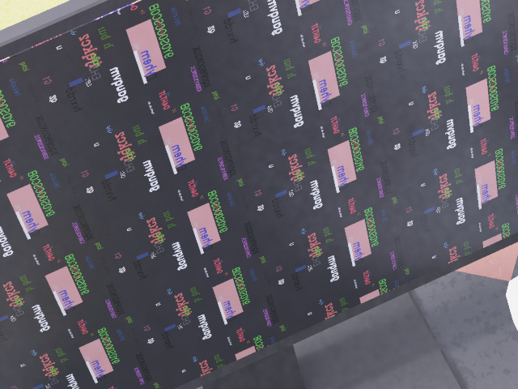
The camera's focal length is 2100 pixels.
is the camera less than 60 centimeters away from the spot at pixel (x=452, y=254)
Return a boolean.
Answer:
False
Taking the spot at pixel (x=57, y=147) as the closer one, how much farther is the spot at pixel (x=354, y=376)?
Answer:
29.8 centimeters
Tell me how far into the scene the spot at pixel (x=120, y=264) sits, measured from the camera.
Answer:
101.0 centimeters
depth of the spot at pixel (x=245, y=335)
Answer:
111.1 centimeters
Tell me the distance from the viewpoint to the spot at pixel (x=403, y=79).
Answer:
98.6 centimeters
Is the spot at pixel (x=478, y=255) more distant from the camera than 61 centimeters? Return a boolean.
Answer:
True
